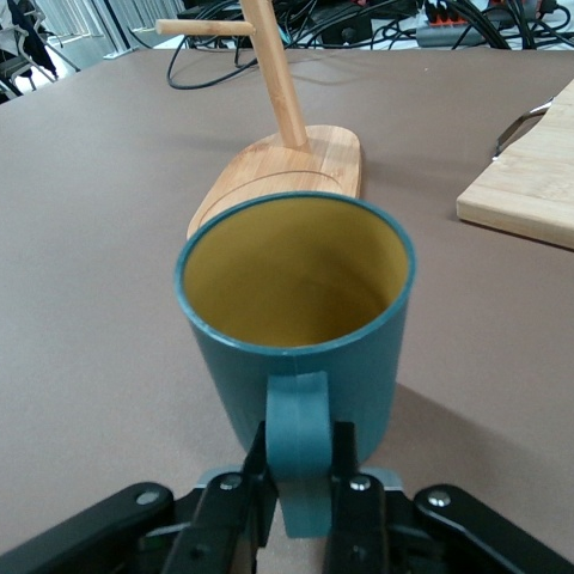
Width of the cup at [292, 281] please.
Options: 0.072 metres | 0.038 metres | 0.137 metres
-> 0.072 metres
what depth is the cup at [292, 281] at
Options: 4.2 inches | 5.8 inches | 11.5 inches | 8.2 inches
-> 8.2 inches
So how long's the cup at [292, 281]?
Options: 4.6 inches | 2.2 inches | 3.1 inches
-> 4.6 inches
